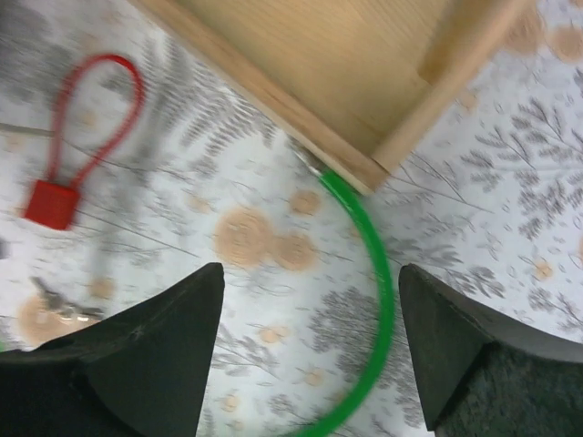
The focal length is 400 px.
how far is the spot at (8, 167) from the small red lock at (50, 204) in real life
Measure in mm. 57 millimetres
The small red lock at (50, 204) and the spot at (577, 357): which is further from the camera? the small red lock at (50, 204)
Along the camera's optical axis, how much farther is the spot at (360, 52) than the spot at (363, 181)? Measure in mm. 47 millimetres
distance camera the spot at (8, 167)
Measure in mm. 321 millimetres
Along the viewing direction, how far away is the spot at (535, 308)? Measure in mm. 290 millimetres
